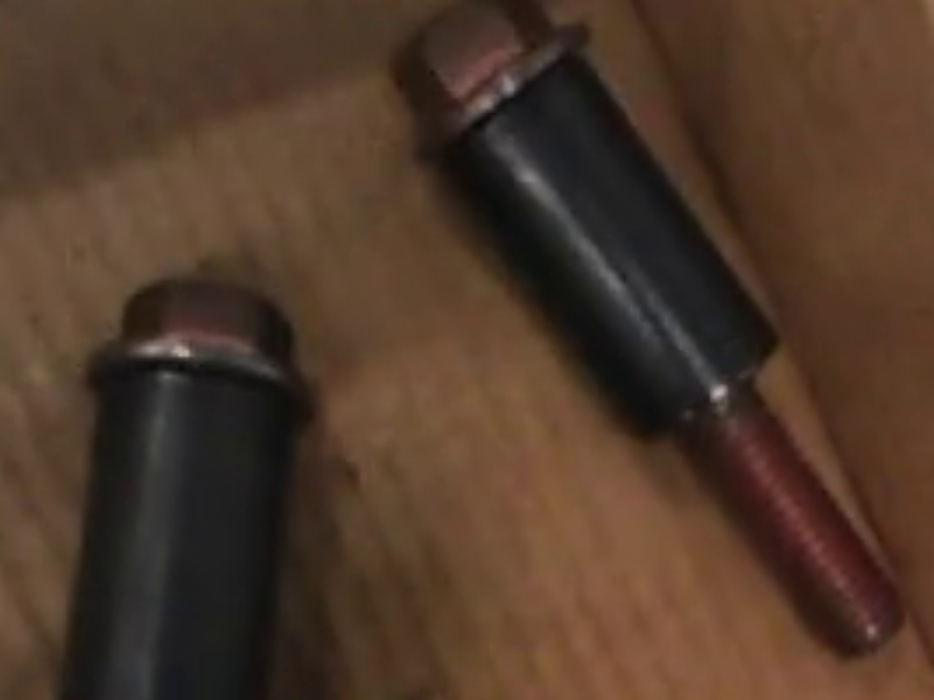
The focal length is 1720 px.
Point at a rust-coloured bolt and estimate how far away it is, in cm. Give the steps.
Location: (550, 162)
Opposite edges: (452, 5), (864, 651)
Size in the image = sqrt((864 - 452)**2 + (651 - 5)**2) = 766 px
True size ~ 7.5 cm
Depth = focal length * true size / size in the image = 1720 * 7.5 / 766 = 16.8 cm
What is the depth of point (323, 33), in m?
0.17
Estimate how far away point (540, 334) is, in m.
0.17
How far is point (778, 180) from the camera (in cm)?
17.3
